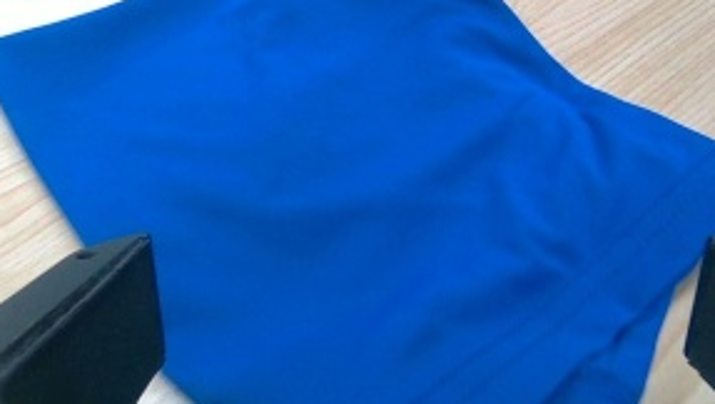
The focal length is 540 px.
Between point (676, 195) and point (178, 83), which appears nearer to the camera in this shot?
point (676, 195)

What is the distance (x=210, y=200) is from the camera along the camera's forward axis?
6.74 inches

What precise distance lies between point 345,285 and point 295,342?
0.022 m

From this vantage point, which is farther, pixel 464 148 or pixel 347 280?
pixel 464 148

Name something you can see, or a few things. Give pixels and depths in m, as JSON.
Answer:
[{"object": "folded blue cloth", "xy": [372, 205], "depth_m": 0.172}]

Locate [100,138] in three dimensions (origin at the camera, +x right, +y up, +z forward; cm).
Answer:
(-8.5, 2.1, 18.2)

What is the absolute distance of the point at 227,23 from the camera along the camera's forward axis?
8.58 inches

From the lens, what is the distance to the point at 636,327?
0.146 meters

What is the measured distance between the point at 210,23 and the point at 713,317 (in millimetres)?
199

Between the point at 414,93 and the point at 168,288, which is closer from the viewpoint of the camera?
the point at 168,288

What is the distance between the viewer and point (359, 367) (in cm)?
14.2

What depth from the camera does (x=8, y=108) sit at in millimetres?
189

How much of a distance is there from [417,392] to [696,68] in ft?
0.567

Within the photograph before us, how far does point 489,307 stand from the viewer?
15.1 centimetres

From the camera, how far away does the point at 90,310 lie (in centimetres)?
6.8

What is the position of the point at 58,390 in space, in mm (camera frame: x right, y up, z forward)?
(-34, -22, 62)

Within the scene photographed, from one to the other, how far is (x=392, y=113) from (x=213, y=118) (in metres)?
0.063

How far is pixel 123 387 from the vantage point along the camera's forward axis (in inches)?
2.97
